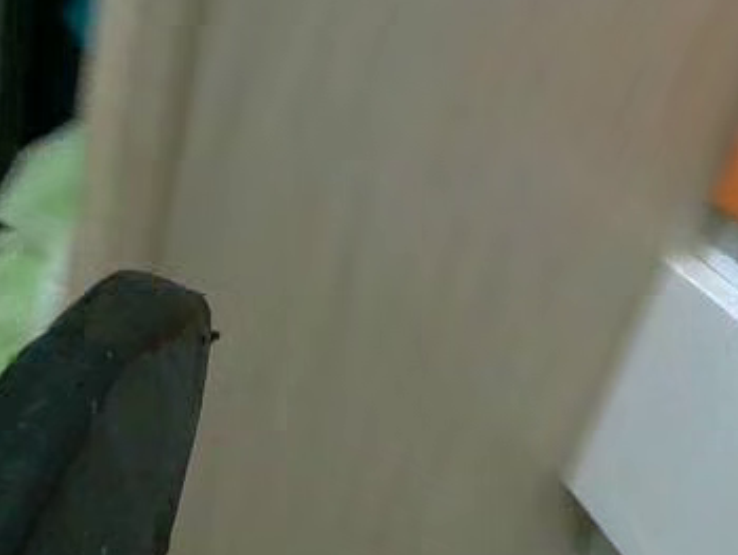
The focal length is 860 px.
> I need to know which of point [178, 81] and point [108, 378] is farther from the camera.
point [178, 81]
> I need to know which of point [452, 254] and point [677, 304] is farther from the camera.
point [677, 304]
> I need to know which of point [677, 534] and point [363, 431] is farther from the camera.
point [677, 534]
